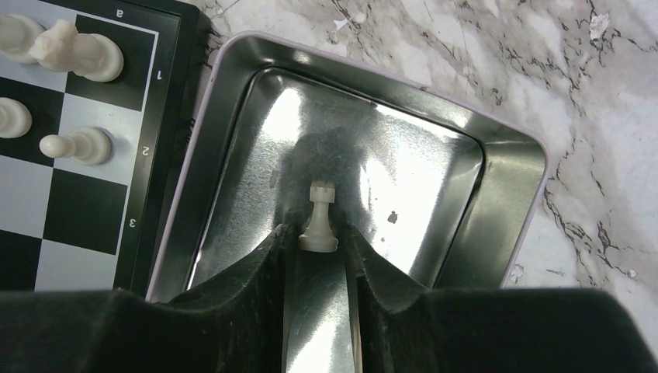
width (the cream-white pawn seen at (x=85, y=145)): 0.5 inches
